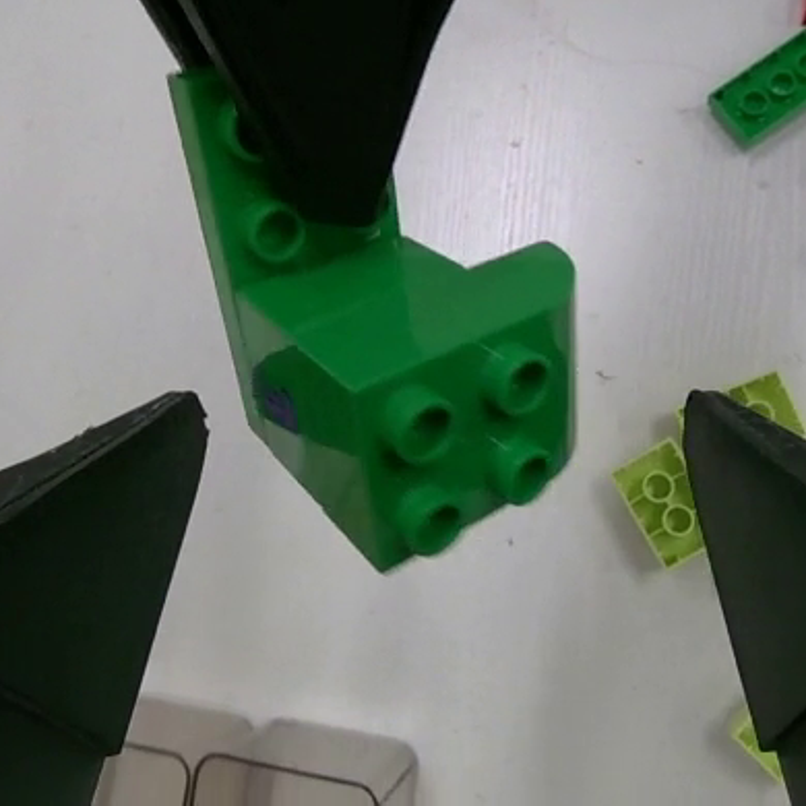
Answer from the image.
What's the distance between the gripper's fingertips and the green brick at (401, 373)?
Options: 1.4 centimeters | 5.0 centimeters | 2.6 centimeters | 0.7 centimeters
5.0 centimeters
